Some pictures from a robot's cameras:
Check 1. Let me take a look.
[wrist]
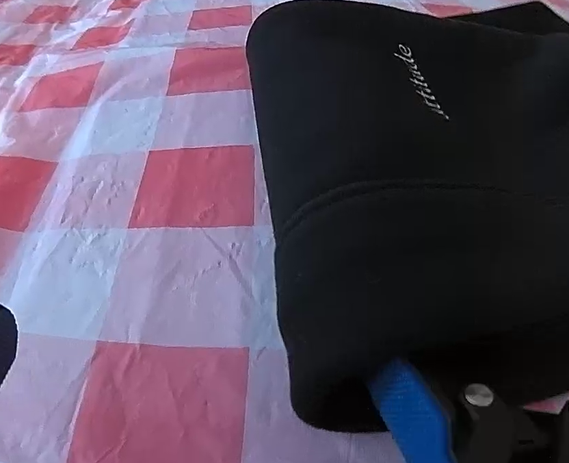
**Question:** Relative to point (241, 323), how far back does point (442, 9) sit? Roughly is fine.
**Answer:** around 199 millimetres

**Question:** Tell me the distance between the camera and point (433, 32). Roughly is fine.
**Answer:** around 210 millimetres

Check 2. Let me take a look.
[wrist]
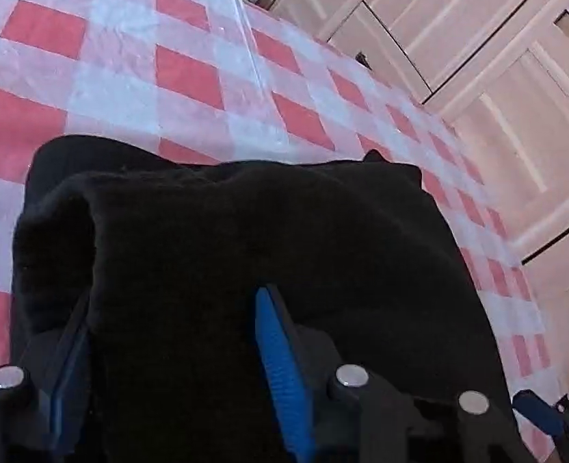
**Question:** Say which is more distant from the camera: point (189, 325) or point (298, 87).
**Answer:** point (298, 87)

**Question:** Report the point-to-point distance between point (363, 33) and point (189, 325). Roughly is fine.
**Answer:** around 1045 millimetres

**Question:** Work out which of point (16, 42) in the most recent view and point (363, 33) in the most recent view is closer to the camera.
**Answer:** point (16, 42) in the most recent view

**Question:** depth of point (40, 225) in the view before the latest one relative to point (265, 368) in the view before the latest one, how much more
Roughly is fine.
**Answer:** around 39 millimetres

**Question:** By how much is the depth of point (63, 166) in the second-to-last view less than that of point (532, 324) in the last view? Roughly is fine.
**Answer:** 328 millimetres

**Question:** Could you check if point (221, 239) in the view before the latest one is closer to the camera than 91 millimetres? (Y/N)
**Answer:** N

